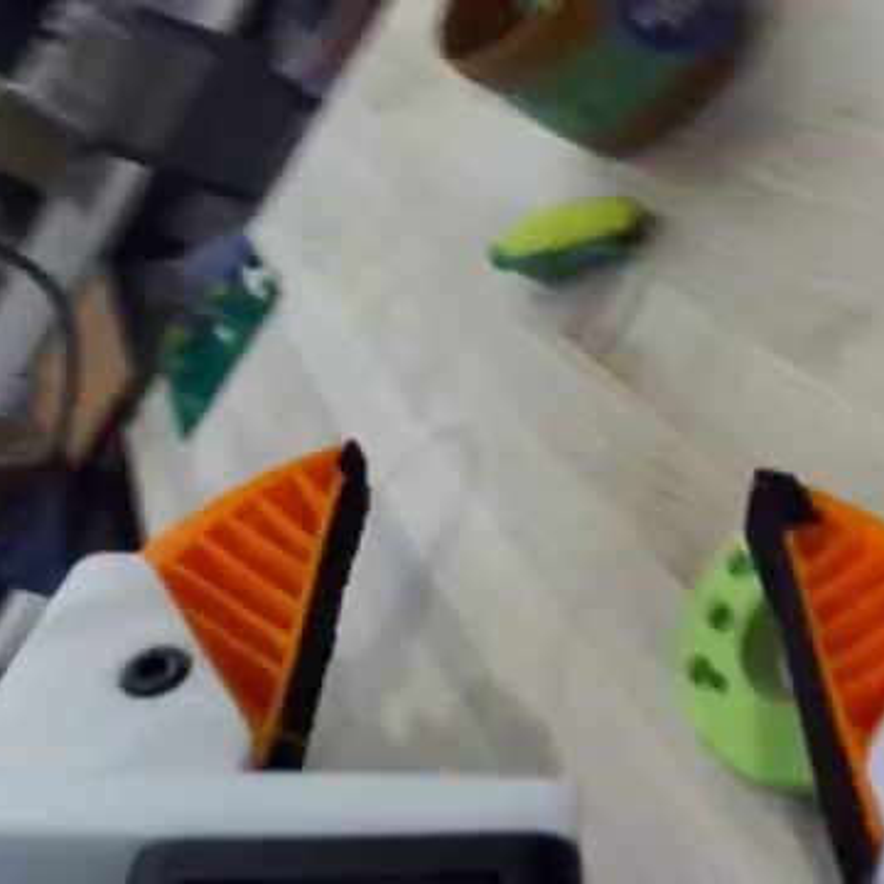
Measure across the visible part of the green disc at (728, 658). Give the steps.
Physical size ≈ 7.2 cm
Opposite edges: (707, 571), (761, 787)
Size in the image = √((761 - 707)² + (787 - 571)²) = 223 px
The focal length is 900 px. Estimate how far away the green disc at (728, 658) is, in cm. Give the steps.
Depth = focal length · physical size / size in the image = 900 · 7.2 / 223 = 29.1 cm
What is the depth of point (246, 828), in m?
0.111
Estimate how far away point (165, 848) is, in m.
0.110
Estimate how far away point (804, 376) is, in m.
0.337
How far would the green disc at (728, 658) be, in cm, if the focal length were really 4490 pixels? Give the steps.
Depth = focal length · physical size / size in the image = 4490 · 7.2 / 223 = 145.0 cm
